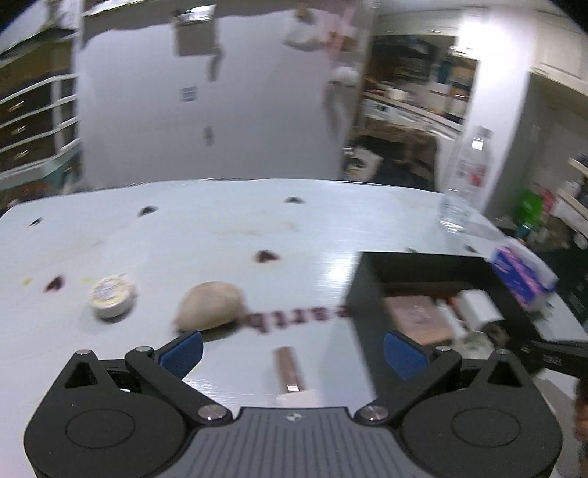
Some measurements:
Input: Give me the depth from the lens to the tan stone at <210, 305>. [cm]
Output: 24.3
